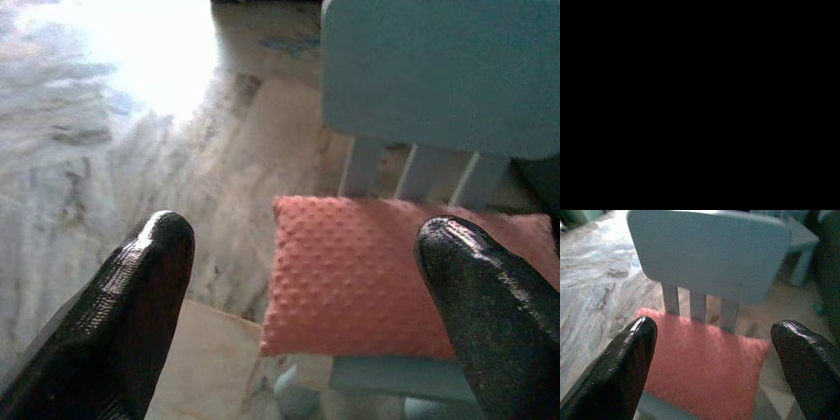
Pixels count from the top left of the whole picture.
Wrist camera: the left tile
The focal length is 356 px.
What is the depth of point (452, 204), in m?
0.584
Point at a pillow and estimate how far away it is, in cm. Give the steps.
Position in the image: (350, 279)
Endpoints: (409, 356), (411, 203)
Apparent size = sqrt((411 - 409)**2 + (356 - 203)**2) = 153 px
Actual size ~ 22.3 cm
Distance from the camera = focal length * actual size / apparent size = 356 * 22.3 / 153 = 51.9 cm
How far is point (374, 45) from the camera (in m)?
0.426
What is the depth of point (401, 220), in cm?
52.8
